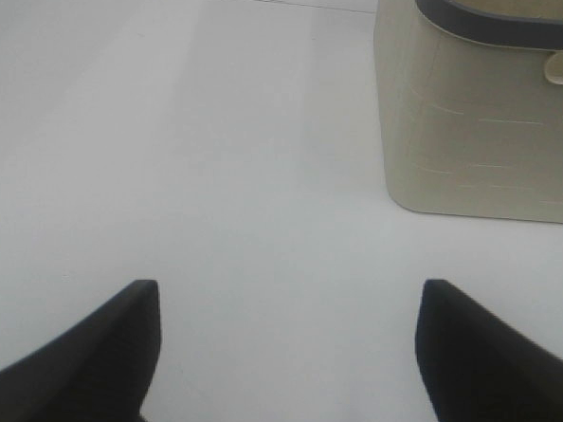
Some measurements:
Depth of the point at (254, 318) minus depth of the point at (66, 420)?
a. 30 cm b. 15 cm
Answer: a
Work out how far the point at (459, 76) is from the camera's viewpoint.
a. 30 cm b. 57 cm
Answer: a
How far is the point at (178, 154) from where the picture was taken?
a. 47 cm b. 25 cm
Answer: a
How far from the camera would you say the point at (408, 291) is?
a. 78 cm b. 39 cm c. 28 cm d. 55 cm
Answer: b
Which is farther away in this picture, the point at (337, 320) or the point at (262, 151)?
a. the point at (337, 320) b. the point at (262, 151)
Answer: b
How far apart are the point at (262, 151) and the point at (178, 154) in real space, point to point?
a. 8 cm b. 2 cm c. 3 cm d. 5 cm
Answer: a
